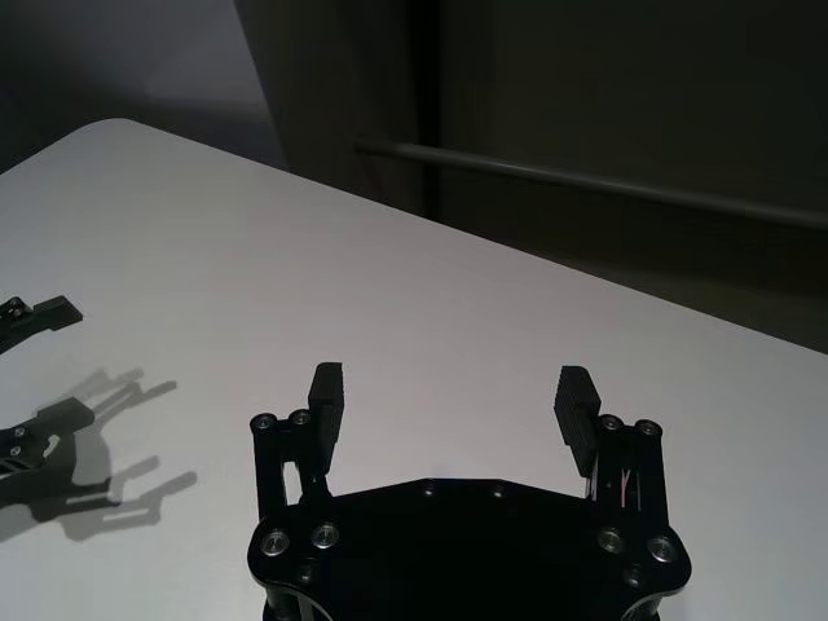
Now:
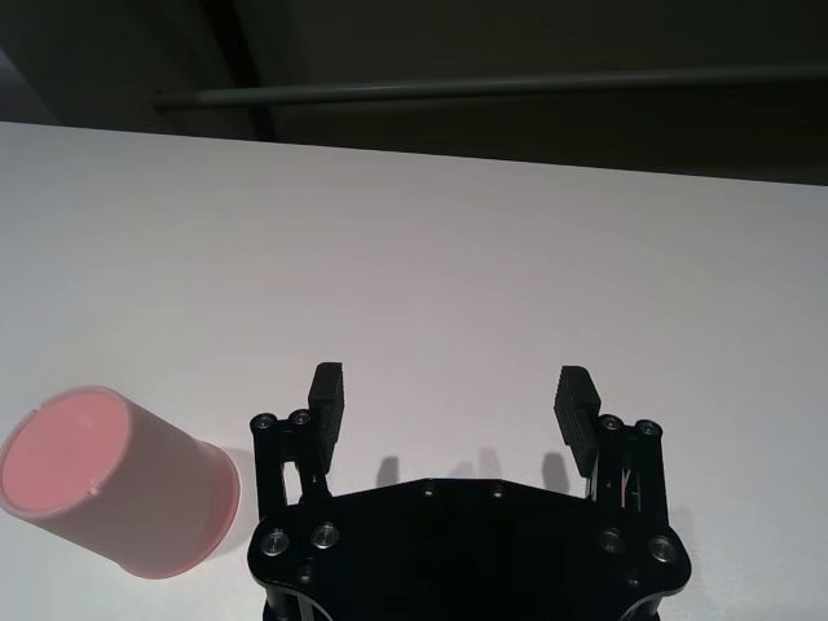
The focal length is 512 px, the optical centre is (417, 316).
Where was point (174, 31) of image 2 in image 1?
[386, 89]
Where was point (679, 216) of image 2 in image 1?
out of view
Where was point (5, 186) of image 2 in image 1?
[249, 234]
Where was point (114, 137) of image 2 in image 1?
[346, 206]
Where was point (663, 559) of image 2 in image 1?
on the gripper
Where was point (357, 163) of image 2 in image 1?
[583, 296]
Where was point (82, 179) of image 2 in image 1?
[316, 243]
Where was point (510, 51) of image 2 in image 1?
[702, 166]
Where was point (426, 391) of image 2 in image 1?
hidden
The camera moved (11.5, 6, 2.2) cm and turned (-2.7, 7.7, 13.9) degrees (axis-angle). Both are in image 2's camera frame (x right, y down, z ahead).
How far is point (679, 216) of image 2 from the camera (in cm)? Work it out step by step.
In image 1: out of view, so can't triangulate
Depth ≈ 33.3 cm
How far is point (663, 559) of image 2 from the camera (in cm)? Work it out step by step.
In image 1: it moves with the camera, so can't triangulate
Depth ≈ 10.3 cm
